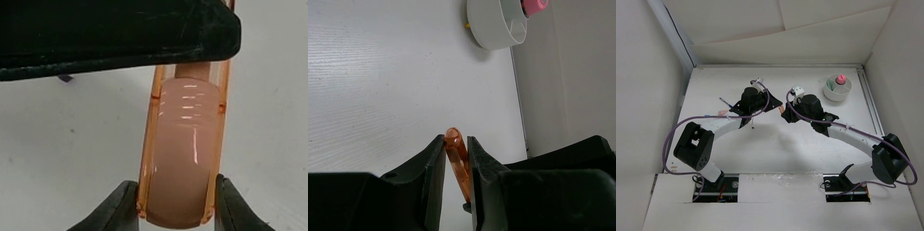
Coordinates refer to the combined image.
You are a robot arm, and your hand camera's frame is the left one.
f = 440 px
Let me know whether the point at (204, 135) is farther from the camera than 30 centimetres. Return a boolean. false
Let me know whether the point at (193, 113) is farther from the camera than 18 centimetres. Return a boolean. false
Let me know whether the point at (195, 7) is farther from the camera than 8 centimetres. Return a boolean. true
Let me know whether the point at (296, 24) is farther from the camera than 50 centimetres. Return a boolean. false
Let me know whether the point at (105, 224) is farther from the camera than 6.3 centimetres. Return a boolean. true
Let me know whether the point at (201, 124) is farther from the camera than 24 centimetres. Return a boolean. false
